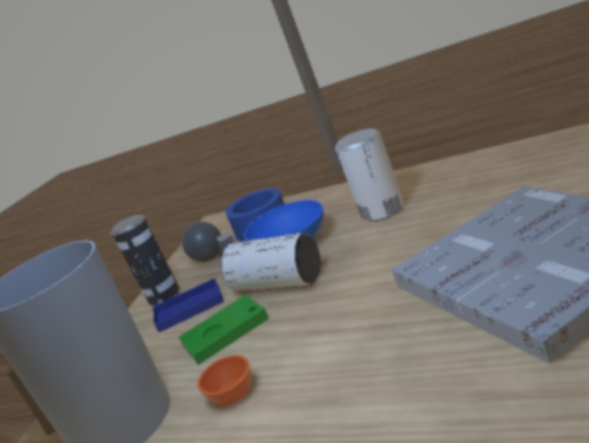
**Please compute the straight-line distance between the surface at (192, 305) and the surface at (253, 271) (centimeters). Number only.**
12.4

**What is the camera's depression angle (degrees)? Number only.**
22

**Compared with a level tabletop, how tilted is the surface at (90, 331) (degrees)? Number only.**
89

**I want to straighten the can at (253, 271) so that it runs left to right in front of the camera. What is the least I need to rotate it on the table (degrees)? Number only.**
22

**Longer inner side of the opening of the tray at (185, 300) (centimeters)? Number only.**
9.6

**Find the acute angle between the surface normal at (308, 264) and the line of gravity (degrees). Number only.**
90

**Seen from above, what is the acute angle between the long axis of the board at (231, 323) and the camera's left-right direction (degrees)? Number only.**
31

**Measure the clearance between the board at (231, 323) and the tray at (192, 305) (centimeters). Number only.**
4.4

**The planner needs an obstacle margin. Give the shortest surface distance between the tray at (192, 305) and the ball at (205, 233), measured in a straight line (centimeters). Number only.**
7.4

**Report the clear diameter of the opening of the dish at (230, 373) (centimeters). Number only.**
5.2

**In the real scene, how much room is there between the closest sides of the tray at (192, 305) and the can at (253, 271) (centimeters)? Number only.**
1.6

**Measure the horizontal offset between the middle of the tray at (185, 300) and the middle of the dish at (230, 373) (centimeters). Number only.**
22.3

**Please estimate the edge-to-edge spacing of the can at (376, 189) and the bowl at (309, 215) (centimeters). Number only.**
4.7

